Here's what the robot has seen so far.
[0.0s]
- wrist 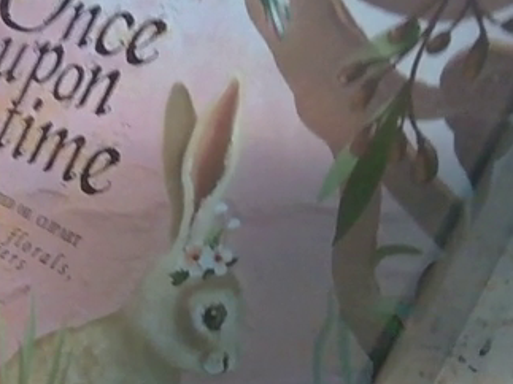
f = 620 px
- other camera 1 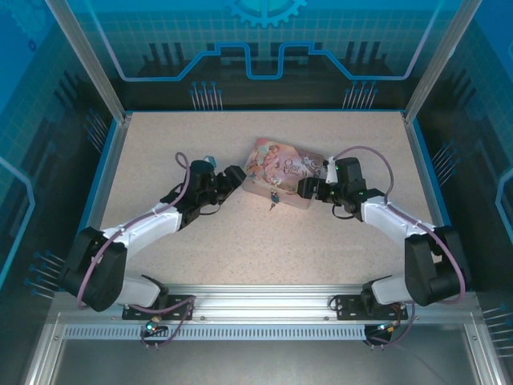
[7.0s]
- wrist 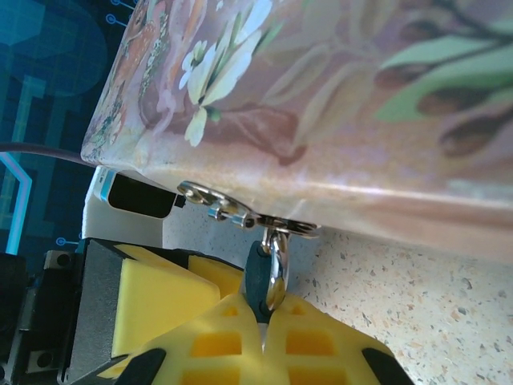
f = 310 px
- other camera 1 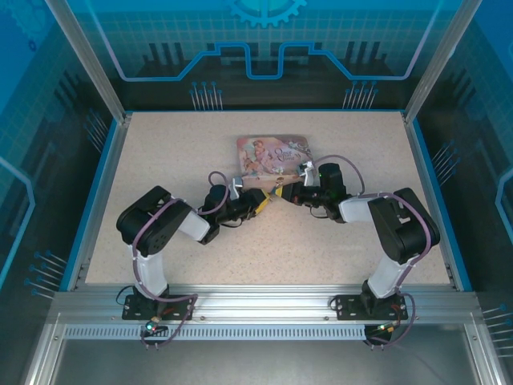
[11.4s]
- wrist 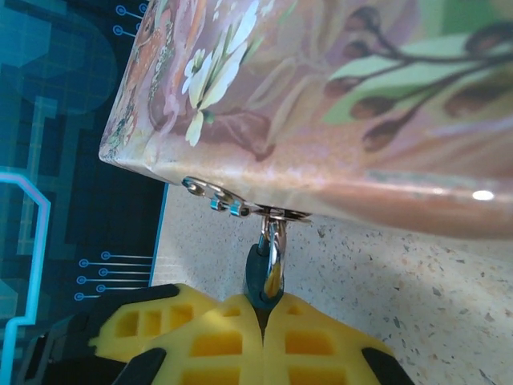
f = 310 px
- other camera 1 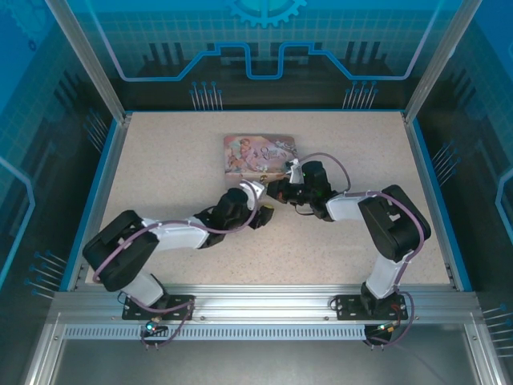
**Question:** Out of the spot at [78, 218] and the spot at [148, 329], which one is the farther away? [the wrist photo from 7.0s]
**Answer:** The spot at [78, 218], I'd say.

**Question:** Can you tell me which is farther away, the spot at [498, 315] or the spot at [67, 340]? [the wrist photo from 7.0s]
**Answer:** My answer is the spot at [67, 340].

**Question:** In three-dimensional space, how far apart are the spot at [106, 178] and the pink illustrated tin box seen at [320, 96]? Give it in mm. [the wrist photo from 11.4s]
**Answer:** That's roughly 663 millimeters.

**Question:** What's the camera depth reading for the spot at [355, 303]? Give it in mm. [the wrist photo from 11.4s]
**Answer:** About 176 millimeters.

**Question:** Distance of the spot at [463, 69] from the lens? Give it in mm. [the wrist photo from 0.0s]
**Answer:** Approximately 104 millimeters.

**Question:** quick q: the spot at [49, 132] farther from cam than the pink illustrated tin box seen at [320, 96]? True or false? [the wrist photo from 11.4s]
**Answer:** True.

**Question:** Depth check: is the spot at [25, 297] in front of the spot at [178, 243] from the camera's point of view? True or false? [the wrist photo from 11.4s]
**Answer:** False.

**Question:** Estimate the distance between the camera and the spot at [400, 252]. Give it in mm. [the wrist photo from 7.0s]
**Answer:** About 145 millimeters.

